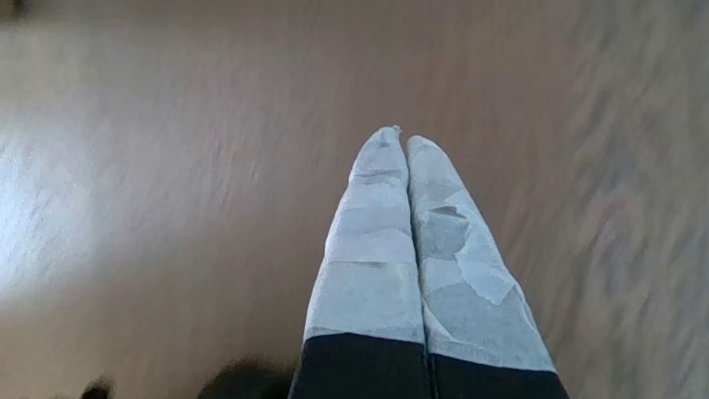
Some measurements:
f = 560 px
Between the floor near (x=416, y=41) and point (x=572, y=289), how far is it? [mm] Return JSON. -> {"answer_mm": 207}
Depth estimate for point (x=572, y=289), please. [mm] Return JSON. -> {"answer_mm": 387}
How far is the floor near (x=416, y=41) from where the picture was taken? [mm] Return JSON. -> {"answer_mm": 408}
